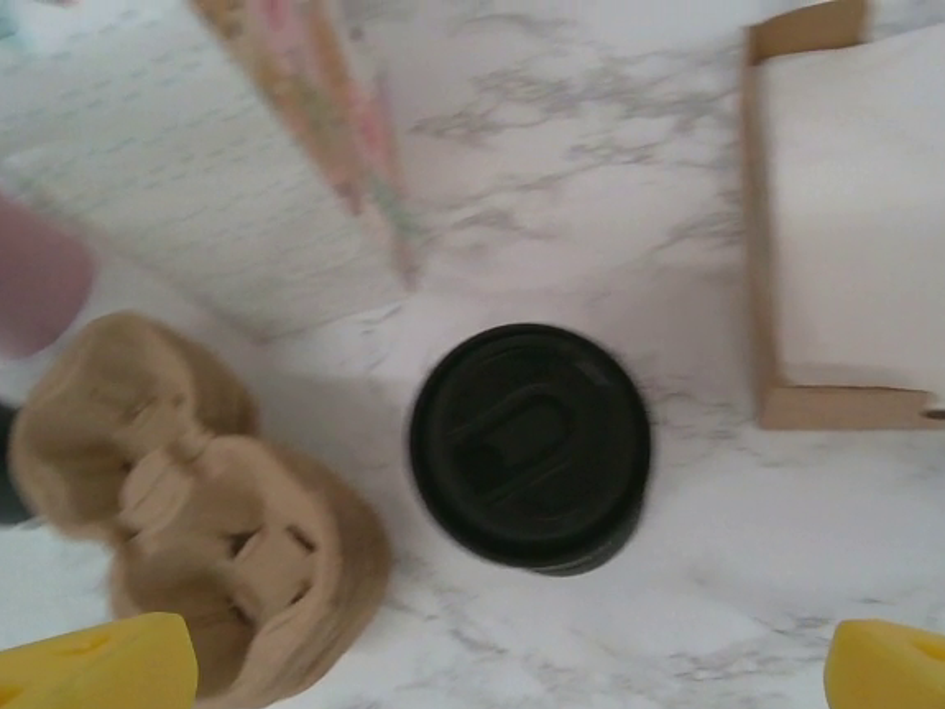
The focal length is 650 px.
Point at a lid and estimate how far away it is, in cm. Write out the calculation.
Location: (530, 423)
Edges: (503, 563), (557, 327)
Span in the image = √((557 - 503)² + (563 - 327)²) = 242 px
Real span ≈ 8.6 cm
Depth = focal length · real span / span in the image = 650 · 8.6 / 242 = 23.1 cm
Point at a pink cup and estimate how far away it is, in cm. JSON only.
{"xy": [36, 270], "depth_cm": 43.8}
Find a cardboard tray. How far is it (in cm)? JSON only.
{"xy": [829, 25], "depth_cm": 33.3}
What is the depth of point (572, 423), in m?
0.220
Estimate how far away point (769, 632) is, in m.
0.289
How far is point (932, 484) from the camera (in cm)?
29.2
